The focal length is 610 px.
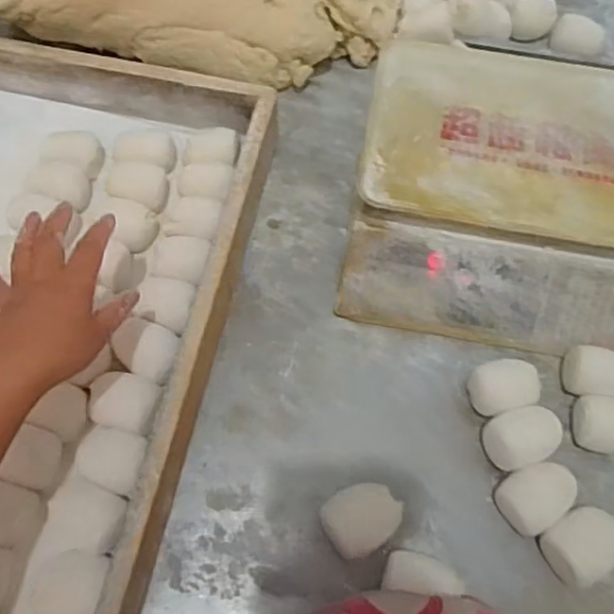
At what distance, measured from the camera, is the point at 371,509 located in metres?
0.519

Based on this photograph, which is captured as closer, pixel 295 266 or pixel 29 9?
pixel 295 266

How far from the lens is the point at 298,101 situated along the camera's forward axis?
77.3cm

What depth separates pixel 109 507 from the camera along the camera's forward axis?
49.9 centimetres

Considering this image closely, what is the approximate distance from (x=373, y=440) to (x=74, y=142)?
44.0cm

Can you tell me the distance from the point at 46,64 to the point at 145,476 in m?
0.485

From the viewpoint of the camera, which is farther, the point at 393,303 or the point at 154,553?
the point at 393,303

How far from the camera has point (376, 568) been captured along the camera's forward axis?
0.505 metres

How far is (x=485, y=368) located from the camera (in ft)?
1.871

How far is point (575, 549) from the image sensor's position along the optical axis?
513 millimetres

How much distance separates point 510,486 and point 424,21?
1.731 ft

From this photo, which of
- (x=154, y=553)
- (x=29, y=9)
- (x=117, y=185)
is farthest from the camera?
(x=29, y=9)

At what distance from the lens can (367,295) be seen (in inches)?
23.85

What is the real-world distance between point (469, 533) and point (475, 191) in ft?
1.023

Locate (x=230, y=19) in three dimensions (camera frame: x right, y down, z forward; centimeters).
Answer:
(-8.8, -33.1, 70.6)

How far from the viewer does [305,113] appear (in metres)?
0.759

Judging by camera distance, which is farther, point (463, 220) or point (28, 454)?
point (463, 220)

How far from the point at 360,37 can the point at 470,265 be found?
0.357 m

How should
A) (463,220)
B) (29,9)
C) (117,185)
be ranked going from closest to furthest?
(463,220) → (117,185) → (29,9)

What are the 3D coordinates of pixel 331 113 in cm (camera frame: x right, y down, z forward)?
(2.9, -23.6, 74.8)

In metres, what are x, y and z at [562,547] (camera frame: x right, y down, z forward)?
(0.215, 0.202, 0.515)

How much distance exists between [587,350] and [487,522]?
0.183 meters

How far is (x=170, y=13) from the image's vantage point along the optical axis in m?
0.708
